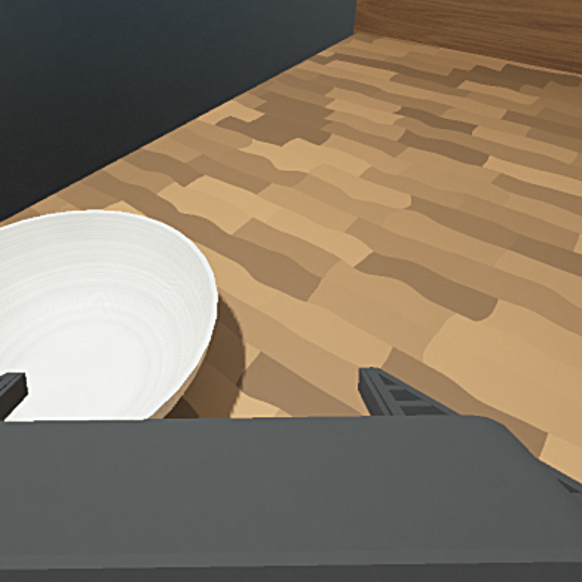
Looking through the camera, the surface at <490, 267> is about 39 cm away.
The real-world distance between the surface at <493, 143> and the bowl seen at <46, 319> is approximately 48 cm.
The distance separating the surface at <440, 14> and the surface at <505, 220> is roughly 45 cm.
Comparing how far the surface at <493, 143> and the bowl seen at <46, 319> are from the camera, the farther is the surface at <493, 143>.
